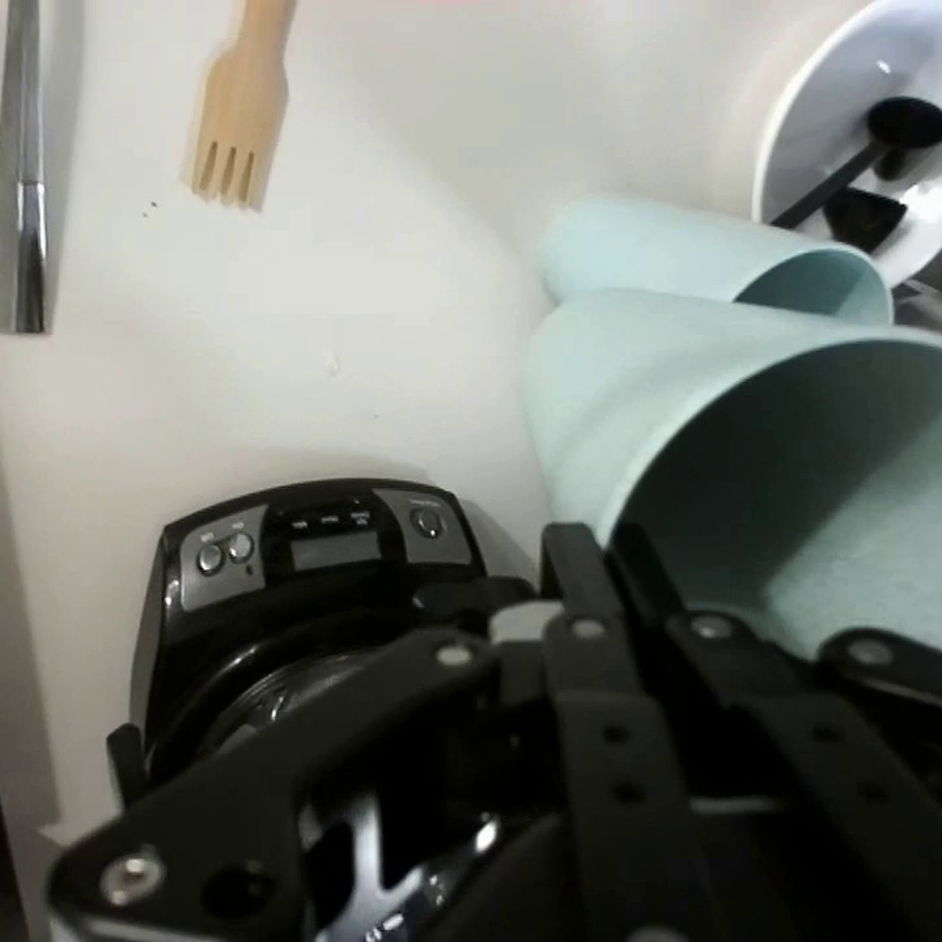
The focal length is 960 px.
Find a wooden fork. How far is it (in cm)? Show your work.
Position in the image: (244, 100)
Edge pixels: (204, 92), (284, 105)
Span in pixels = sqrt((284 - 204)^2 + (105 - 92)^2) = 81 px
True span ≈ 2.8 cm
Distance = focal length * true span / span in pixels = 960 * 2.8 / 81 = 33.2 cm
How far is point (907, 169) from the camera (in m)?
0.433
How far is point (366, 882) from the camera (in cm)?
10.8
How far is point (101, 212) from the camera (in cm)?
33.9
